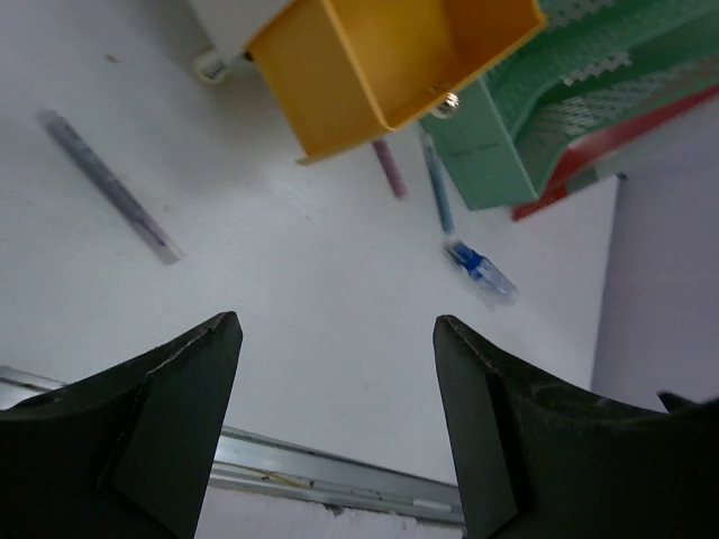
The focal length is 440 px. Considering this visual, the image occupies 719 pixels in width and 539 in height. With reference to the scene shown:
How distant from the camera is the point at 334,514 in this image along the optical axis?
0.406 metres

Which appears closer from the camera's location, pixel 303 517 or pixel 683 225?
pixel 303 517

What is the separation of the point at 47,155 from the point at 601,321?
95.2cm

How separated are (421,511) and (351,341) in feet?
0.732

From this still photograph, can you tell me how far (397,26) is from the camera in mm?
341

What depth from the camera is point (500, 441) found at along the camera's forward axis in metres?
0.081

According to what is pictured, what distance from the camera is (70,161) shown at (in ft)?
0.925

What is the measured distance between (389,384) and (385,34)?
1.064 ft

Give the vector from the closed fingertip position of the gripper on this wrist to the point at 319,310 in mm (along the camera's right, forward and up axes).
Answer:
(-24, 257, -17)

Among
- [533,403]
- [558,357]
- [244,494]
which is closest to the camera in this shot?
[533,403]

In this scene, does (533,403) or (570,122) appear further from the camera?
(570,122)

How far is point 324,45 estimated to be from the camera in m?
0.214

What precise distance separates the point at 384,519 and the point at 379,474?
46 millimetres

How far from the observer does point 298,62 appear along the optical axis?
0.231 meters

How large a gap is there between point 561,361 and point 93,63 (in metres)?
0.724

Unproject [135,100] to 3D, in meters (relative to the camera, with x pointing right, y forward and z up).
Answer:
(-0.152, 0.309, 0.123)

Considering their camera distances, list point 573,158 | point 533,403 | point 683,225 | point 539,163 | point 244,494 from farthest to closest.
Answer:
point 683,225 > point 573,158 > point 539,163 > point 244,494 > point 533,403

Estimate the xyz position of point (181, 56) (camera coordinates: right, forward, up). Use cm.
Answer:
(-12.8, 33.1, 16.4)

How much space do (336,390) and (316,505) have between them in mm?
103

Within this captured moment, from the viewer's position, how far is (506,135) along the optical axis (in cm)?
46.0

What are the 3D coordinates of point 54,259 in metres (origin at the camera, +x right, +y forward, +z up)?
(-0.187, 0.275, 0.009)

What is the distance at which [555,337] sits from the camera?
0.703 meters

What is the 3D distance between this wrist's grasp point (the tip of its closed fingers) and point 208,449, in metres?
0.055

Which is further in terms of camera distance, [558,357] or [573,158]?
[558,357]

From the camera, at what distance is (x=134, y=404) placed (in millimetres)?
80

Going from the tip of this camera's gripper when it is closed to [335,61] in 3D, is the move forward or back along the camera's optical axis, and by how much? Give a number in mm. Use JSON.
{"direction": "forward", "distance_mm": 66}

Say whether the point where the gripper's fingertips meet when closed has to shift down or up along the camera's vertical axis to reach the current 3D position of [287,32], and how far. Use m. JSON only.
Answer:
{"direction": "up", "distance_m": 0.140}
